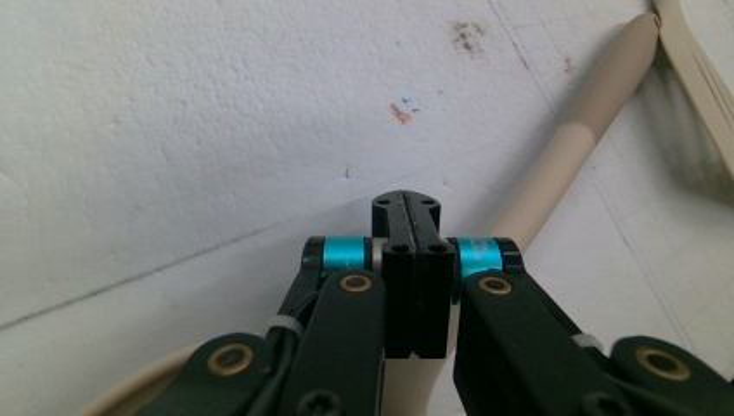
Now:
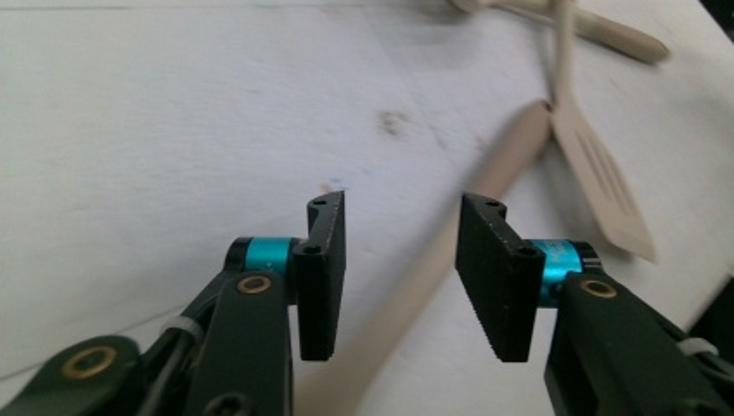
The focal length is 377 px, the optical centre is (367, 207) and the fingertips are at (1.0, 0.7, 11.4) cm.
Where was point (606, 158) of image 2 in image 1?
[723, 89]
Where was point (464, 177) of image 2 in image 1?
[552, 104]
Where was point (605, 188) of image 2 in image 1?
[728, 121]
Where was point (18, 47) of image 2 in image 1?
out of view
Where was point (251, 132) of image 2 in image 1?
[306, 41]
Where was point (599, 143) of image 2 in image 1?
[713, 69]
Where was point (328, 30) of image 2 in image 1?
out of view
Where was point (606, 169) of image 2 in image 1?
[726, 101]
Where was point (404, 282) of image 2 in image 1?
[488, 221]
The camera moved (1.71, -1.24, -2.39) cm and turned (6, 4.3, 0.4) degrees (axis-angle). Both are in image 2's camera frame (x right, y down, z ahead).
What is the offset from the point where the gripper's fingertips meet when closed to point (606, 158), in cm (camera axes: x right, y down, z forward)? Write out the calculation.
Match in image 1: (723, 89)
Lens distortion: small
Corrected for the turn = (723, 89) rotated by (-6, -4.3, -0.4) degrees = (664, 135)
Disparity in x = 664 − 606 = 58 px
Pixels from centre = 664 − 367 = 297 px
Depth = (focal length × move right − pixels from centre × move ahead) / disparity = (377 × 1.71 − 297 × (-2.39)) / 58 = (644.67 − (-709.83)) / 58 = 1354.5 / 58 = 23.4 cm
Right of the camera ≈ 15.0 cm
Down from the camera ≈ -3.1 cm
Offset = (right, down, depth) − fingertips = (15.0, -3.1, 23.4) − (1.0, 0.7, 11.4) = (14.0, -3.8, 12.0) cm
Between the fingers? no
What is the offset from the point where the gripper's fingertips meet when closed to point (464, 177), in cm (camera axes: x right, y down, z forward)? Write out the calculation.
Match in image 1: (552, 104)
Lens distortion: small
Corrected for the turn = (552, 104) rotated by (-6, -4.3, -0.4) degrees = (514, 147)
Disparity in x = 514 − 464 = 50 px
Pixels from centre = 514 − 367 = 147 px
Depth = (focal length × move right − pixels from centre × move ahead) / disparity = (377 × 1.71 − 147 × (-2.39)) / 50 = (644.67 − (-351.33)) / 50 = 996 / 50 = 19.9 cm
Right of the camera = (x − centre x) × depth / focal length = (464 − 367) × 19.9 / 377 = 5.1 cm
Down from the camera = (y − centre y) × depth / focal length = (177 − 207) × 19.9 / 377 = -1.6 cm
Offset = (right, down, depth) − fingertips = (5.1, -1.6, 19.9) − (1.0, 0.7, 11.4) = (4.1, -2.3, 8.5) cm
Between the fingers? no
